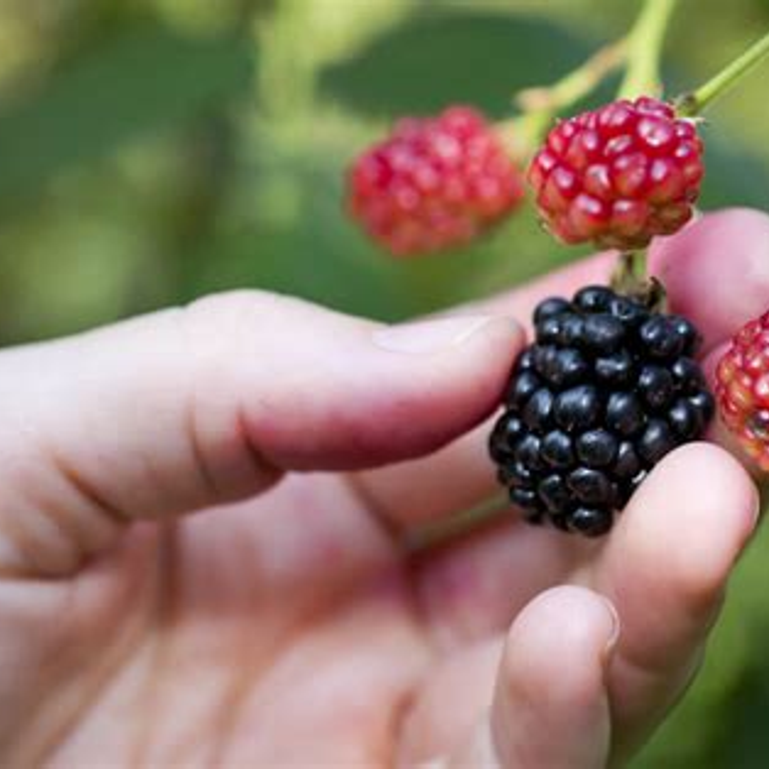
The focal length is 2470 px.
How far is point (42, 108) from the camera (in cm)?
33.6
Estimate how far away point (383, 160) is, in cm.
27.2
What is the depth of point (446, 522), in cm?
30.3
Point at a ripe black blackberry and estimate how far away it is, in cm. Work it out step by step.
Position in the image: (596, 407)
Opposite edges: (530, 520), (652, 312)
Size in the image = √((652 - 530)² + (520 - 312)²) = 241 px
Real size ≈ 2.3 cm
Distance from the camera = focal length · real size / size in the image = 2470 · 2.3 / 241 = 23.6 cm
